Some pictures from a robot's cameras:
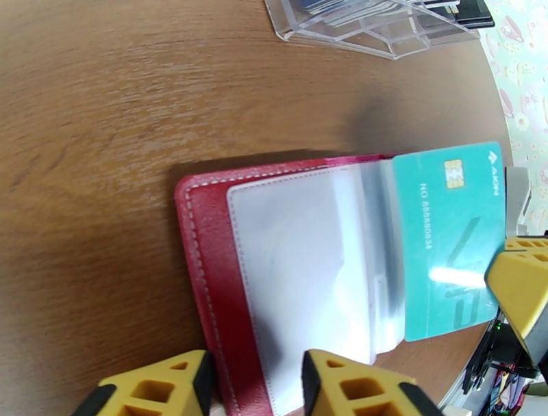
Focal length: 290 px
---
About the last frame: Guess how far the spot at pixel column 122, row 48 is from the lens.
Around 74 millimeters.
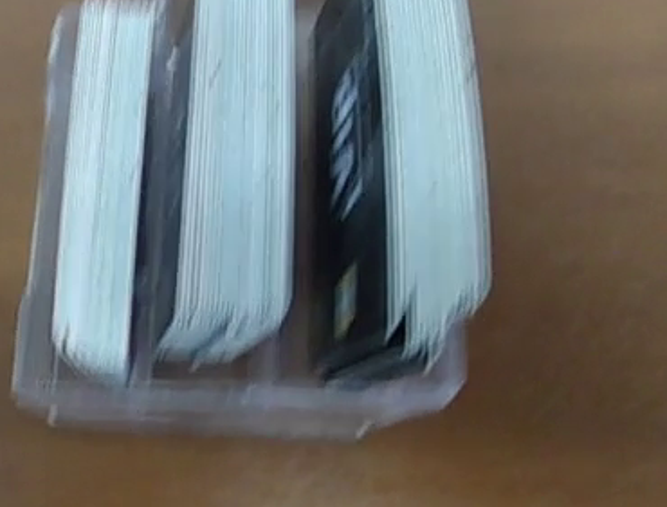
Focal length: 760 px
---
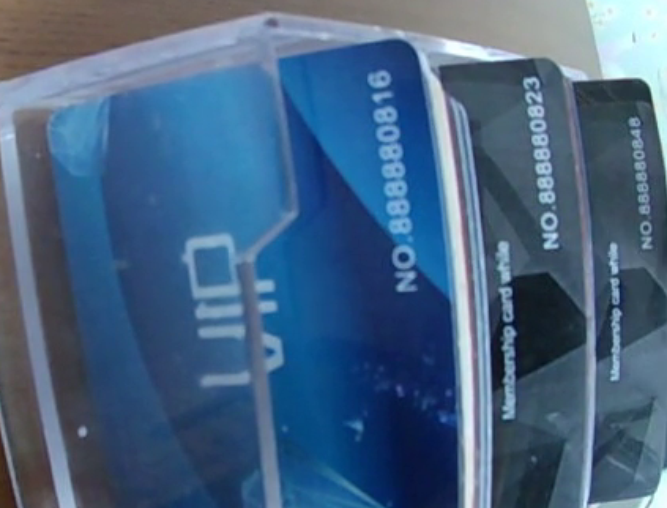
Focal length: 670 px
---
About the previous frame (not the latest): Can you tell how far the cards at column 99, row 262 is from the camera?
Around 155 millimeters.
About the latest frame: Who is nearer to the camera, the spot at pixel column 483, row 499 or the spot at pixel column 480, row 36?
The spot at pixel column 483, row 499, it seems.
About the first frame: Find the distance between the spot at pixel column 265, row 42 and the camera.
It's 100 millimeters away.
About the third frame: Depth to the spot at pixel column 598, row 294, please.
It's about 125 millimeters away.
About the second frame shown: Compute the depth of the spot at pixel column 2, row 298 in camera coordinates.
It's about 221 millimeters away.
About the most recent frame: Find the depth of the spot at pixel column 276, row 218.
73 millimeters or so.
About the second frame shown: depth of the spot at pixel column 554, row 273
Roughly 197 millimeters.
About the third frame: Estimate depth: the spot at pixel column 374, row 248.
I'd say 72 millimeters.
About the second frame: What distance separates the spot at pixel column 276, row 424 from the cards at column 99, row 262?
Somewhere around 70 millimeters.
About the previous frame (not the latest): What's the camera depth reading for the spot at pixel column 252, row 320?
Roughly 141 millimeters from the viewpoint.
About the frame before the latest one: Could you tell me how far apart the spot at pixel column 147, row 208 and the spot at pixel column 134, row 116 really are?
Somewhere around 22 millimeters.
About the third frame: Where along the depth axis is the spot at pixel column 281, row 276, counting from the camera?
74 millimeters or so.
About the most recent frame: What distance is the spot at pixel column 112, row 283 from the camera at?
Maybe 80 millimeters.
